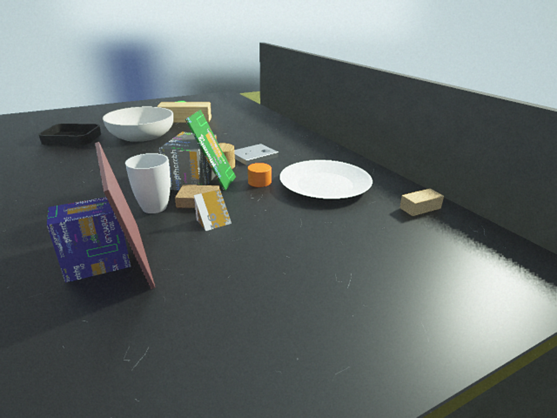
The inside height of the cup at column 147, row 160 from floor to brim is 0.084 m.
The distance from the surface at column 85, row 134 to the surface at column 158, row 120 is 0.203 m.
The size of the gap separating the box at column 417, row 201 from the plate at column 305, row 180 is 0.067 m.
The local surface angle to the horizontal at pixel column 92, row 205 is 0 deg.
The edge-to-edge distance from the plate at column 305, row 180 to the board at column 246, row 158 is 0.089 m.
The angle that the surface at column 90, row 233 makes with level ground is 90 deg.
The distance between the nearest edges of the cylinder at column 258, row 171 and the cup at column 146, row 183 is 0.161 m.
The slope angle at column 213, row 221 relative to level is 49 deg.
